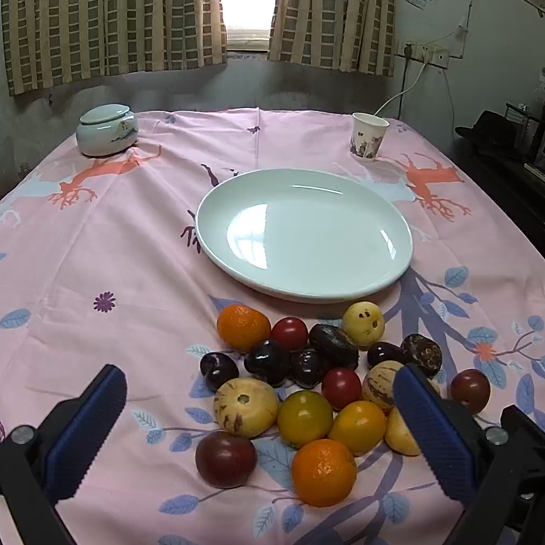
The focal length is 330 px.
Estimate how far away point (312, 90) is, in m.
1.15
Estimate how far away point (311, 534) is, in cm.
15.0
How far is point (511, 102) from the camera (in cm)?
107.6
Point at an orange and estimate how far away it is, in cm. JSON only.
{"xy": [322, 467], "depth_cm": 17.1}
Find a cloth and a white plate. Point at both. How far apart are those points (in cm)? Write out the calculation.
Cloth: at (334, 16), depth ≈ 82.3 cm
White plate: at (307, 235), depth ≈ 39.5 cm
Gap in the image plane ≈ 82.5 cm
Depth gap = 82.3 − 39.5 = 42.8 cm
Straight-line distance = √(gap in the image plane² + depth gap²) = √(82.5² + 42.8²) = 92.9 cm
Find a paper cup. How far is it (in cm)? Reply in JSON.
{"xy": [366, 137], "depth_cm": 54.8}
